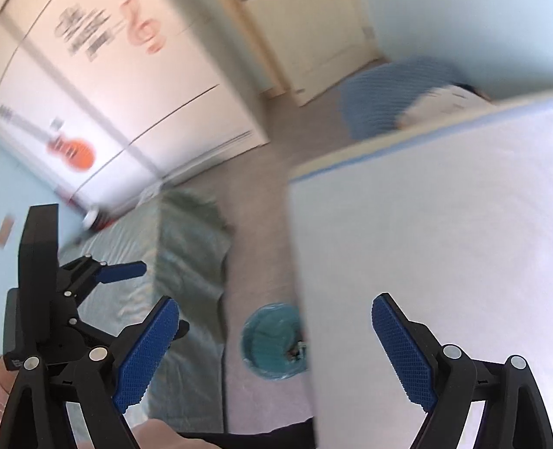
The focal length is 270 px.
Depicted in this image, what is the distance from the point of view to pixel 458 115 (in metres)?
0.296

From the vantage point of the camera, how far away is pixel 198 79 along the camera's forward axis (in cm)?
127.1

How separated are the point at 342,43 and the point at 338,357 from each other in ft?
6.185

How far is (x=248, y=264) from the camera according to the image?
119.5 centimetres

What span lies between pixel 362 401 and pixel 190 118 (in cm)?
164.0

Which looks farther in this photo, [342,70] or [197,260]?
[342,70]

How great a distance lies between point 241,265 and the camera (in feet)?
3.961

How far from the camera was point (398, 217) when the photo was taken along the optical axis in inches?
10.43

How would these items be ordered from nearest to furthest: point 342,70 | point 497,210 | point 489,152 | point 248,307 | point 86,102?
1. point 497,210
2. point 489,152
3. point 248,307
4. point 86,102
5. point 342,70

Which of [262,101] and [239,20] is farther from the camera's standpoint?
[262,101]

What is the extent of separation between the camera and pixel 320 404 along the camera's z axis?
203 millimetres

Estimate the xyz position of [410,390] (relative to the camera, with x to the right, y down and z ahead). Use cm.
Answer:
(4.5, 5.6, 6.9)

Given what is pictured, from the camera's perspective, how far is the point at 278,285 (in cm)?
108.5

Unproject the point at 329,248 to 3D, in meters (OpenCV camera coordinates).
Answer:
(0.057, 0.026, 0.283)

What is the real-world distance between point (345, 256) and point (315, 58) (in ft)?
5.507

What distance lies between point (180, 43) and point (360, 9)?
1.212 m

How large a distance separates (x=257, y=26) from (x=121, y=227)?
1.335 metres

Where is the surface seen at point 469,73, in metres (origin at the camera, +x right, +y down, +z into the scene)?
(0.709, -0.556, 0.673)

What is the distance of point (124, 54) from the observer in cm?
105.8

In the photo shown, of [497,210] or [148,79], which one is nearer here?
[497,210]

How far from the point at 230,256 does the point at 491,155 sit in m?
1.150

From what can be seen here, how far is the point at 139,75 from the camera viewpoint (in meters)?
1.188

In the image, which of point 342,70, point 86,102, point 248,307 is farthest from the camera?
point 342,70
